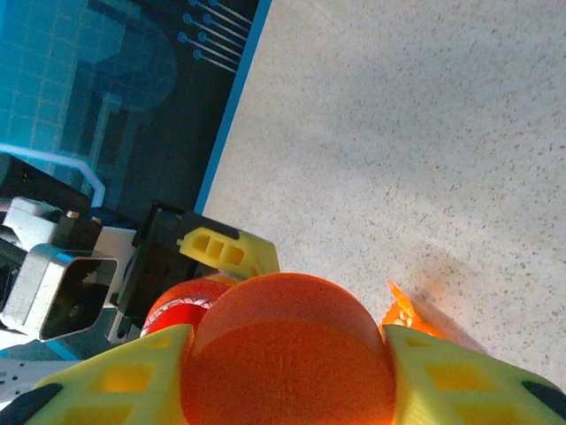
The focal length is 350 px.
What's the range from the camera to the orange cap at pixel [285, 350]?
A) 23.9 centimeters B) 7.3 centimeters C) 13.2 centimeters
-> B) 7.3 centimeters
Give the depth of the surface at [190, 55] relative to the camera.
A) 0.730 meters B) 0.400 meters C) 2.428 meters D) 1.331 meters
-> A) 0.730 meters
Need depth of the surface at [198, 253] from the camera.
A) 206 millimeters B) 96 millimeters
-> A) 206 millimeters
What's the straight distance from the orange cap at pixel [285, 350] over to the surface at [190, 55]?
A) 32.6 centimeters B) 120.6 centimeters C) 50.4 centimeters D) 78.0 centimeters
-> D) 78.0 centimeters
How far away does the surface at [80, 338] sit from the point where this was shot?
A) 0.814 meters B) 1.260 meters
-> A) 0.814 meters
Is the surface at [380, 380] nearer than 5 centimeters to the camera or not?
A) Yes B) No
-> B) No
